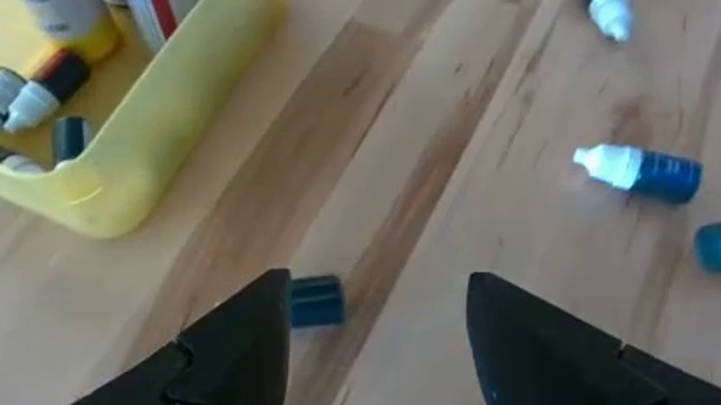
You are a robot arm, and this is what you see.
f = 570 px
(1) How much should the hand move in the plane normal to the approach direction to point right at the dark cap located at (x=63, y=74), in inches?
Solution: left by 5.7 inches / up by 0.8 inches
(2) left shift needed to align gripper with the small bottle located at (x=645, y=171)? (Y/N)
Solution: N
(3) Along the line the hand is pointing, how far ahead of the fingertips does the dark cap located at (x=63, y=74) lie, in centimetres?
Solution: approx. 18.4 centimetres
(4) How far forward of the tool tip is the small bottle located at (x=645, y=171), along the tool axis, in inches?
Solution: approx. 5.2 inches
